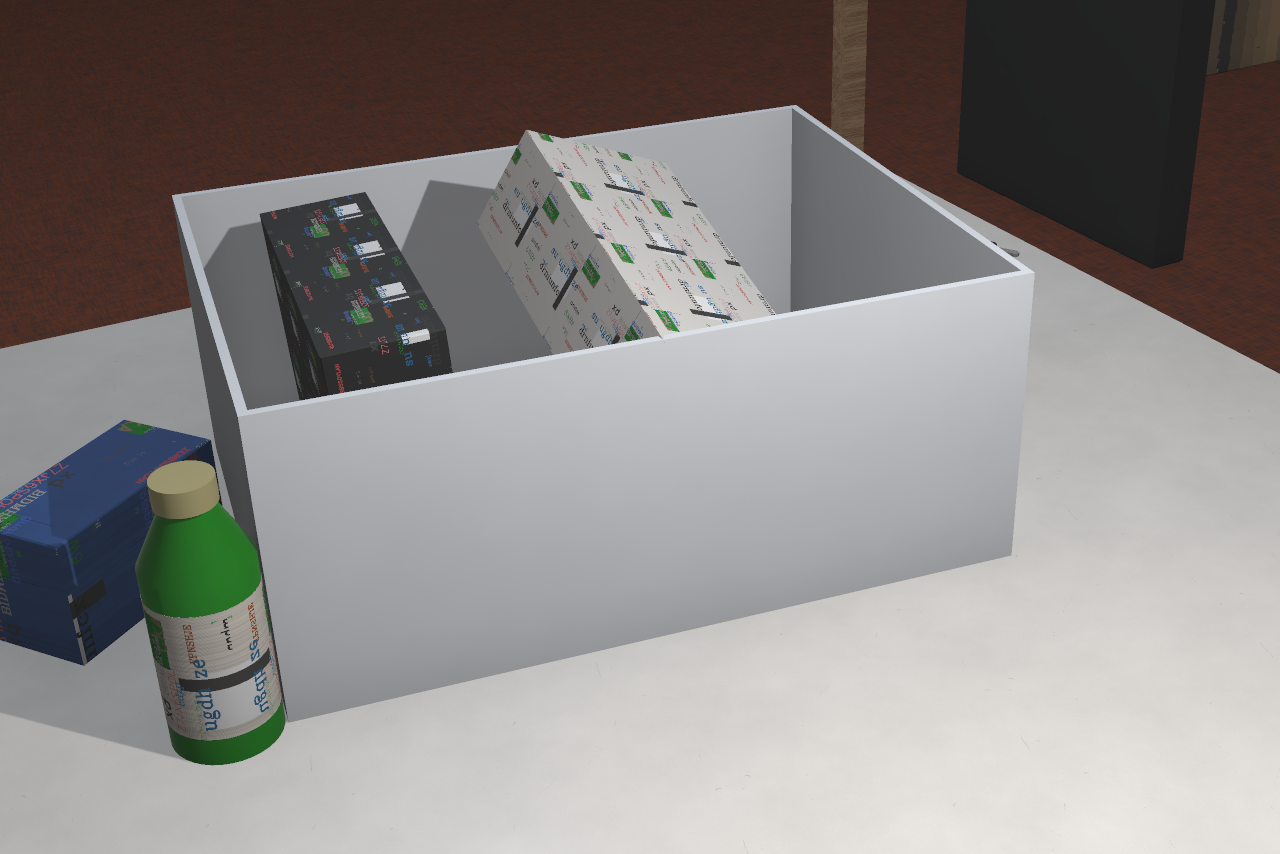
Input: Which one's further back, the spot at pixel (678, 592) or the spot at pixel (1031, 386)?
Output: The spot at pixel (1031, 386)
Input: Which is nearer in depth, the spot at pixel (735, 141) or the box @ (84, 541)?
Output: The box @ (84, 541)
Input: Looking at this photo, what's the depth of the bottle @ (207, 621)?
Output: 77.1 cm
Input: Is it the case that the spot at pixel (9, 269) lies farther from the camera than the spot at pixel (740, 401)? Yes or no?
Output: Yes
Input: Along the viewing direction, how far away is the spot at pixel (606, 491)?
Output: 83.7 cm
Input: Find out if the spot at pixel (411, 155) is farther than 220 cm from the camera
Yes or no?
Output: Yes
